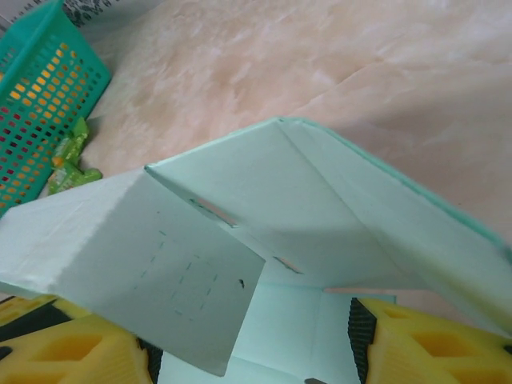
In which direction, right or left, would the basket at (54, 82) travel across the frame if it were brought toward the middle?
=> Right
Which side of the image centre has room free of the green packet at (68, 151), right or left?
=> Right
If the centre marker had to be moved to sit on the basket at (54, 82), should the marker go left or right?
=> Left
